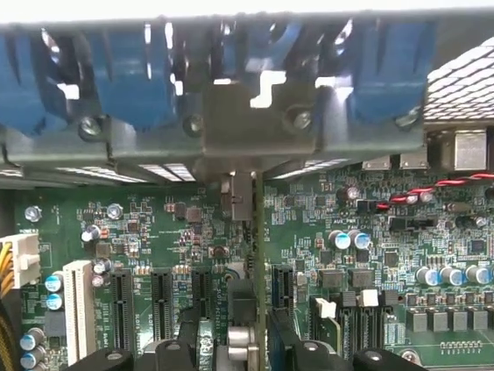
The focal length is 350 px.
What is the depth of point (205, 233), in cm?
17.6
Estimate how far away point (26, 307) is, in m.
0.18
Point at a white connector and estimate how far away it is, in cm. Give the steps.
Position in the image: (25, 259)
Endpoints: (13, 235), (18, 288)
Span in the image = √((18 - 13)² + (288 - 235)²) = 53 px
True span ≈ 2.4 cm
Distance = focal length × true span / span in the image = 350 × 2.4 / 53 = 15.8 cm
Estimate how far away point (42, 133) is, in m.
0.06
